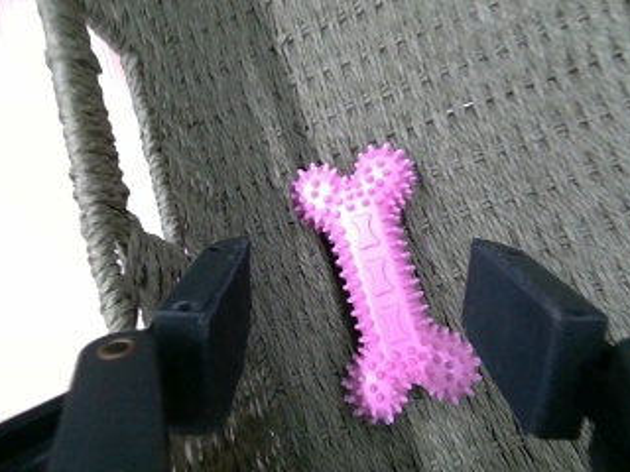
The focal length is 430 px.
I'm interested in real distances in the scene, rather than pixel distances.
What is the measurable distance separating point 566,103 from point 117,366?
0.23 m

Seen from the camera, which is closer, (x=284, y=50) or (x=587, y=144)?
(x=587, y=144)

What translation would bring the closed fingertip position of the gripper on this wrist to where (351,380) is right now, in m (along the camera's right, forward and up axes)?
(0.006, 0.067, -0.054)

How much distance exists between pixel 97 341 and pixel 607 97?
0.785 ft

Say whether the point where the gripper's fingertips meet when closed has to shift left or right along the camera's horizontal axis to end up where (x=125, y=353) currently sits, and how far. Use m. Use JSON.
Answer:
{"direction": "left", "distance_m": 0.038}

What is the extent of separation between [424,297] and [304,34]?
156 mm

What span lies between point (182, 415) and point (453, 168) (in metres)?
0.18

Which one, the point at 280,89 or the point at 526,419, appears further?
the point at 280,89

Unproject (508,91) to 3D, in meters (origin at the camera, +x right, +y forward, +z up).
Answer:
(0.097, 0.214, 0.073)

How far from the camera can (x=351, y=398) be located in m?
0.18

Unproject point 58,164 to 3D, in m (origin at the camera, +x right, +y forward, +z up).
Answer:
(-0.151, 0.251, 0.042)

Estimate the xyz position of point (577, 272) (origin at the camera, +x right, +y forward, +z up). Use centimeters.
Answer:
(12.1, 19.5, -1.7)

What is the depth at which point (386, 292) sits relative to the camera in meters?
0.18

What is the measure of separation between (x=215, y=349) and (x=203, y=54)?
0.21 m

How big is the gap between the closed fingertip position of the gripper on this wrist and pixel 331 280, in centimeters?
10.0

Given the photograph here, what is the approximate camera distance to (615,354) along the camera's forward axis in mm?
66

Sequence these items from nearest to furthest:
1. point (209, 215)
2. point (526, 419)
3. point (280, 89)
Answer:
1. point (526, 419)
2. point (209, 215)
3. point (280, 89)

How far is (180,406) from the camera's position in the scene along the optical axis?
72 mm

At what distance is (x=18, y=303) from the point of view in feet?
0.79

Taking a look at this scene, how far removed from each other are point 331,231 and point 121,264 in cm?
10.0

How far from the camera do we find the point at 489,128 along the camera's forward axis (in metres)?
0.21

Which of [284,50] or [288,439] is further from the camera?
[284,50]

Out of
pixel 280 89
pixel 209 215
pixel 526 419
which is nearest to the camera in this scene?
pixel 526 419

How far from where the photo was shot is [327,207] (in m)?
0.19

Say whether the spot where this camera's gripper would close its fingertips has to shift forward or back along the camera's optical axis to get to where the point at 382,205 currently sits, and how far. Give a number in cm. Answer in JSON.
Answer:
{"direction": "forward", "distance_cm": 7.5}

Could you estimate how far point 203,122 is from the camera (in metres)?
0.24

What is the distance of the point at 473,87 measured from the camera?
0.711ft
